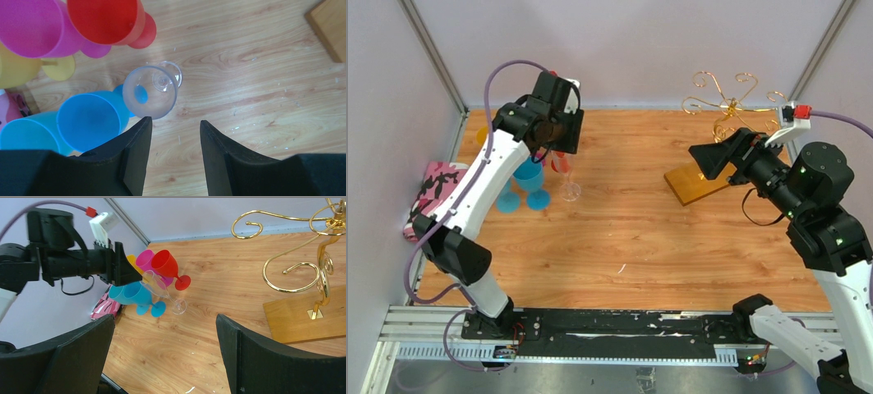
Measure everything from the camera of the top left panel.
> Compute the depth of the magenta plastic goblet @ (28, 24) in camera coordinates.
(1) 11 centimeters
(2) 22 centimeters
(2)
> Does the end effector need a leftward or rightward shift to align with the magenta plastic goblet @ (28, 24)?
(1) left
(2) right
(1)
